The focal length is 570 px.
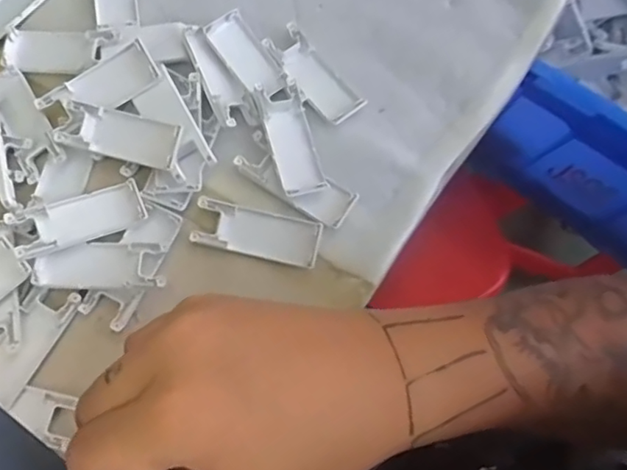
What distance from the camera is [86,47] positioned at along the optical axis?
47.4 cm

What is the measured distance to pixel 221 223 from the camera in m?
0.470

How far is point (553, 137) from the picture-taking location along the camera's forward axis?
678 millimetres

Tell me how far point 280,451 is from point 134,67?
14.46 inches

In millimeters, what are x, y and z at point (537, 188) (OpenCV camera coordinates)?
(294, -62, 788)

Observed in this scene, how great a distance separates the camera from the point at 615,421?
287 mm

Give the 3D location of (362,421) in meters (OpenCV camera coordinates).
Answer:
(0.017, 0.066, 0.203)

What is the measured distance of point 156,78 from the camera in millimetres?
459

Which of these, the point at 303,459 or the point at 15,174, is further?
the point at 15,174

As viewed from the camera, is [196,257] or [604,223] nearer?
[196,257]

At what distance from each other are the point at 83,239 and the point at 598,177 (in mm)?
578

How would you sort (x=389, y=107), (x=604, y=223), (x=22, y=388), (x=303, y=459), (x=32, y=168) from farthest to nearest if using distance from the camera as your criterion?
(x=604, y=223), (x=389, y=107), (x=32, y=168), (x=22, y=388), (x=303, y=459)

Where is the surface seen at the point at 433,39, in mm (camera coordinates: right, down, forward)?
(110, -183, 543)

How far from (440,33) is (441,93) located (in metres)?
0.064

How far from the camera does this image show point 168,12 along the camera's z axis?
0.517 metres

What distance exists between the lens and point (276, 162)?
0.476 meters

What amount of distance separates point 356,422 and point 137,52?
1.205 feet

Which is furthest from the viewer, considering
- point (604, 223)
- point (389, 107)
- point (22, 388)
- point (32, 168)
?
point (604, 223)

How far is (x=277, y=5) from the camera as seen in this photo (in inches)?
20.83

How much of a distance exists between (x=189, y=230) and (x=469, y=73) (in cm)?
29.0

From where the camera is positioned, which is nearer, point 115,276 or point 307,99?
point 115,276

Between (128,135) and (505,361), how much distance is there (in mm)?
343

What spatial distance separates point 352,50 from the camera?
20.77 inches
